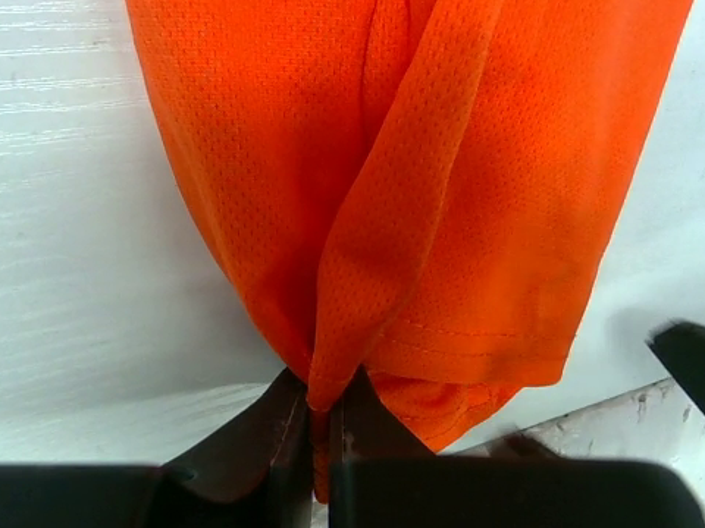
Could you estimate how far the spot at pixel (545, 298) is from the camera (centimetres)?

I'd estimate 14.2 cm.

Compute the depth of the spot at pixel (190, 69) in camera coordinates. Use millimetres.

98 mm.

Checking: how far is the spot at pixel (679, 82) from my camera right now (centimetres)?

I'd say 16.8 cm.

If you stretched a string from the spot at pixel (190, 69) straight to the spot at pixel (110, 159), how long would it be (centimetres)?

Best guess: 2.5 cm.

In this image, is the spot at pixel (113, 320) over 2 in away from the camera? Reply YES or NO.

YES

